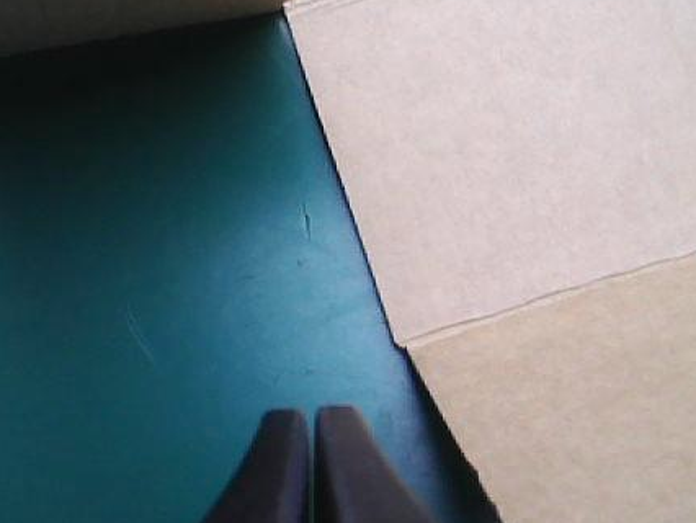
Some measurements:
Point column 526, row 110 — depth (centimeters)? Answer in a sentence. The photo places point column 526, row 110 at a depth of 23.0cm.
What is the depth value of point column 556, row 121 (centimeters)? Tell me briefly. The depth of point column 556, row 121 is 22.9cm.
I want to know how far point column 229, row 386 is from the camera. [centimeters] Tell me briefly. The camera depth at point column 229, row 386 is 21.2cm.
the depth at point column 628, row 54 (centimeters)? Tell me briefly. Point column 628, row 54 lies at roughly 23.3cm from the camera.
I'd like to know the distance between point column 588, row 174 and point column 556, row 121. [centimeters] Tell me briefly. Point column 588, row 174 and point column 556, row 121 are 1.7cm apart.
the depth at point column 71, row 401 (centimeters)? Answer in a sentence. The distance between the camera and point column 71, row 401 comes out to 21.2cm.
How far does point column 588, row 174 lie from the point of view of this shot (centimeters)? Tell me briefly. Point column 588, row 174 sits 22.5cm from the camera.
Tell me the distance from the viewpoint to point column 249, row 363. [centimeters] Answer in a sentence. Point column 249, row 363 has a depth from the camera of 21.3cm.
